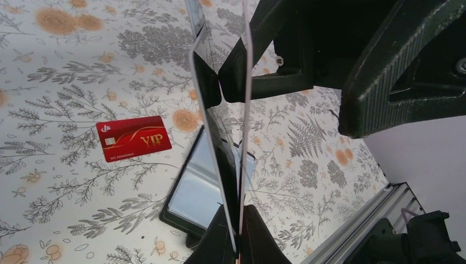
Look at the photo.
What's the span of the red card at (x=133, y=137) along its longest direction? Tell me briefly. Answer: Along its longest axis, the red card at (x=133, y=137) measures 3 inches.
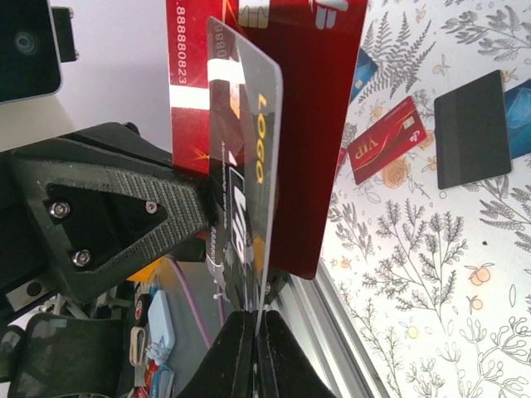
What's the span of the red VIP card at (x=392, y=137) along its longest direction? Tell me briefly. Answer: Along its longest axis, the red VIP card at (x=392, y=137) measures 3 inches.
